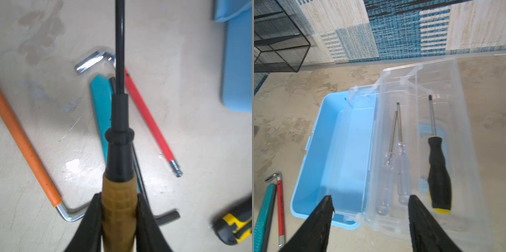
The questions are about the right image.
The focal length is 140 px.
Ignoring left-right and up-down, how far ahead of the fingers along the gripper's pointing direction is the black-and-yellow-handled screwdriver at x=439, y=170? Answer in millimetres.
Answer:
Roughly 62 mm.
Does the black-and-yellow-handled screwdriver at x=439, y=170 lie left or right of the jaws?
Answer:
Right.
